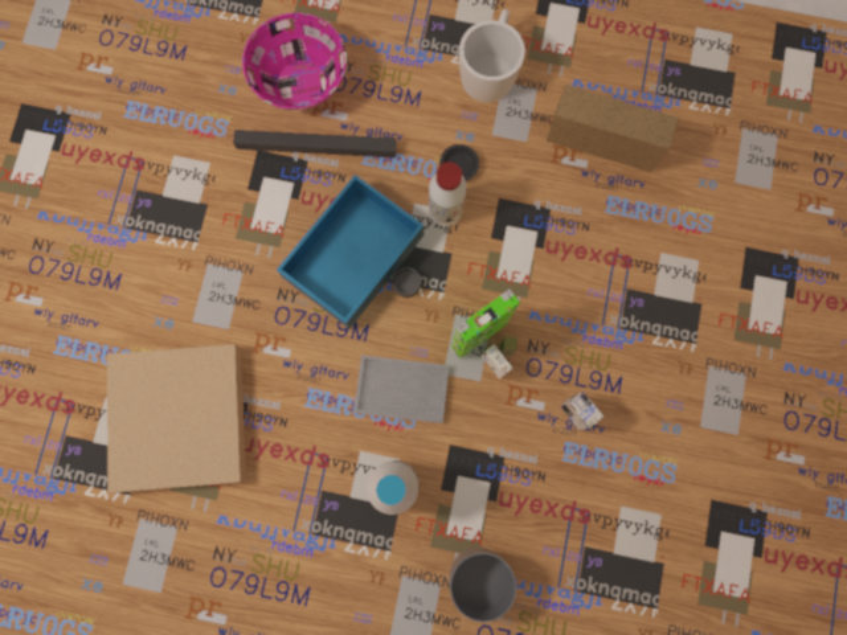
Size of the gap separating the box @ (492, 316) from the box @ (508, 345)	1.4cm
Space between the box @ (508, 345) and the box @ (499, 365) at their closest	0.5cm
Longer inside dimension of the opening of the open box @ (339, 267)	14.6cm
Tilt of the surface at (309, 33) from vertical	27°
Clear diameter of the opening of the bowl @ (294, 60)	12.6cm
